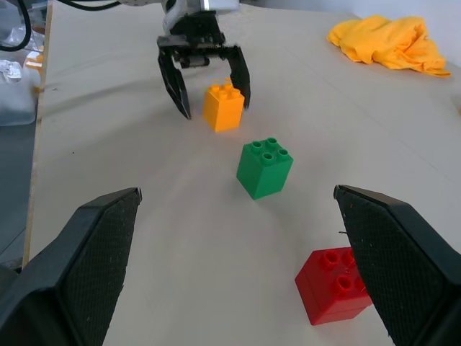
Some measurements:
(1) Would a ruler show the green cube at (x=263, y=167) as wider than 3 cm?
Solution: yes
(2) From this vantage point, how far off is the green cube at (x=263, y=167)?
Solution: 22.8 cm
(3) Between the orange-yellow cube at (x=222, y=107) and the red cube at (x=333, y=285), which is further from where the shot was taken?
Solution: the orange-yellow cube
